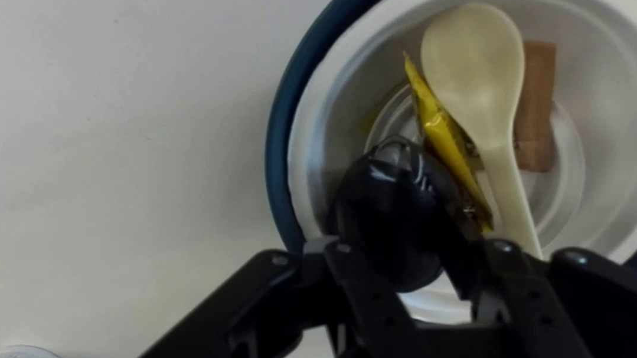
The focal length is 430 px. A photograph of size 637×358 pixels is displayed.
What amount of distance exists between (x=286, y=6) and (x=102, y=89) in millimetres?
105

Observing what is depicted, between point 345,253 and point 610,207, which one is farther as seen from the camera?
point 610,207

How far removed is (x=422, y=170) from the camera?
0.160 meters

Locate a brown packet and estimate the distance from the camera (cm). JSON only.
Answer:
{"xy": [536, 106], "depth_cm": 17.5}

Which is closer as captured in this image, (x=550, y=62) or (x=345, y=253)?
(x=345, y=253)

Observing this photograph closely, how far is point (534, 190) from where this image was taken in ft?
0.661

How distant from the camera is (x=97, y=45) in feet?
0.704

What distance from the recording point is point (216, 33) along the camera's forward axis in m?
0.211

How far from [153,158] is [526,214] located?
189 millimetres

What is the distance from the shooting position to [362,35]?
0.492 ft

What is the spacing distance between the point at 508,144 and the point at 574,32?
47mm

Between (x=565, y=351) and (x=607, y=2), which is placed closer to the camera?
(x=565, y=351)

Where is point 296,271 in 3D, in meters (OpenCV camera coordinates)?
(-0.006, 0.025, 0.117)

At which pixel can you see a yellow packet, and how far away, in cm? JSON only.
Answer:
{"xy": [439, 127], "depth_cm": 17.7}

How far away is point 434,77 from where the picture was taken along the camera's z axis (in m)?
0.172

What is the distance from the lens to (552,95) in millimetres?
187

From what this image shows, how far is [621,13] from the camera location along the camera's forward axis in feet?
0.496

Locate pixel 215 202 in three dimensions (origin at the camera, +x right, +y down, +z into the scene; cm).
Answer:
(-5.9, 1.3, 24.8)

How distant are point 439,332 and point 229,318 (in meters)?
0.046

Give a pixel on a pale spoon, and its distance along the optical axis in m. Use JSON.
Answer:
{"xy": [474, 58], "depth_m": 0.163}
